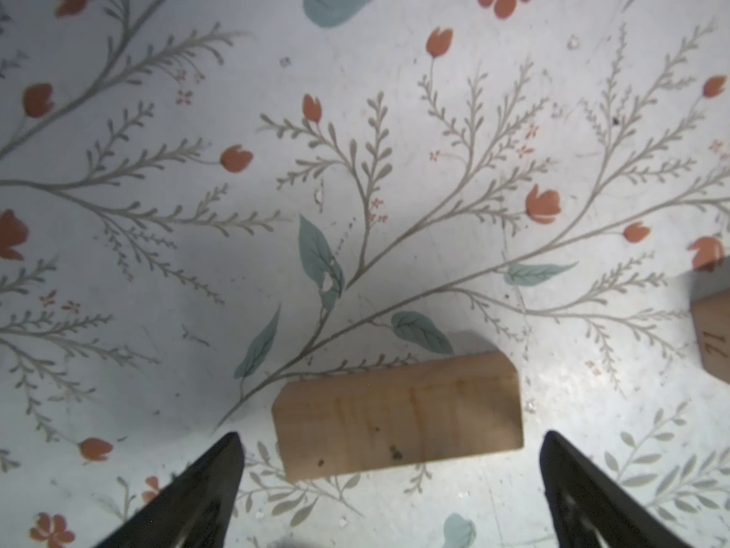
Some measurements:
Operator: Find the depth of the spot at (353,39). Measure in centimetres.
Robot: 9.2cm
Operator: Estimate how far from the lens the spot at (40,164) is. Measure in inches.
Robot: 4.2in
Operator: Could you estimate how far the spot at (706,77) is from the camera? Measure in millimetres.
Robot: 83mm
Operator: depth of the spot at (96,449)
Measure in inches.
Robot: 4.8in
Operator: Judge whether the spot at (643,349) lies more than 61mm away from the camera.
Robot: yes
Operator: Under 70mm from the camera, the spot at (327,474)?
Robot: no
